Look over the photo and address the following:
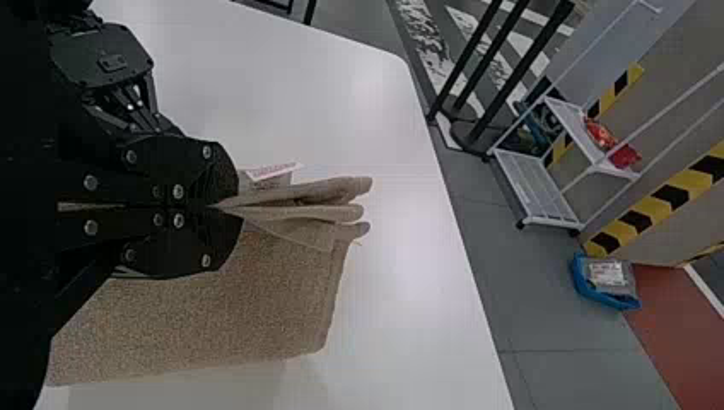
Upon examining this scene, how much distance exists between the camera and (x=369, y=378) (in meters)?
0.337

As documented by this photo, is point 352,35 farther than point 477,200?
Yes

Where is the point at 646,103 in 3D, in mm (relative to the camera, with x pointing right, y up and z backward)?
(1403, 504, -1848)

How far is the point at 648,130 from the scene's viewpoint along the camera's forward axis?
1.772 meters

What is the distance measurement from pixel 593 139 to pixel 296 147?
1.782 m

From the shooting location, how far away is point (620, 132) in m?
1.957

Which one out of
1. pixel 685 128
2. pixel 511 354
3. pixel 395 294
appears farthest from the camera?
pixel 685 128

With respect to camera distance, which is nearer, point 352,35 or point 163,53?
point 163,53

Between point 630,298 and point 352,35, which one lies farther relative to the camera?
point 352,35

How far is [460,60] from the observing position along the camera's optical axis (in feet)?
6.823

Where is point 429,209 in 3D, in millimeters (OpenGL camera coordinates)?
(86, -8, -519)

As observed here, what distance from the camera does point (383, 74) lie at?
72.8 centimetres

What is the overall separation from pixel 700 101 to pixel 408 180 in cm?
177.4

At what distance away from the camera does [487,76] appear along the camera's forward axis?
325.5 centimetres

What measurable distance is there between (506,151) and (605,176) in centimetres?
56.2

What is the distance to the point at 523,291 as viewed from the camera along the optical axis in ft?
5.476

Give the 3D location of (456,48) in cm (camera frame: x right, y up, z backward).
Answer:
(82.9, 143.8, -343.1)

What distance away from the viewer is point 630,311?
1.865m

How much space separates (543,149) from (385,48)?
4.536 ft

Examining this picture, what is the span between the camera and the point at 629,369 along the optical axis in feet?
5.249

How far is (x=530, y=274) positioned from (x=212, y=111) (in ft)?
5.485

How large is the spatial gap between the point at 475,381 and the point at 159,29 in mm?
643

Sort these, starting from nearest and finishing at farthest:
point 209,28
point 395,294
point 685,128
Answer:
point 395,294
point 209,28
point 685,128
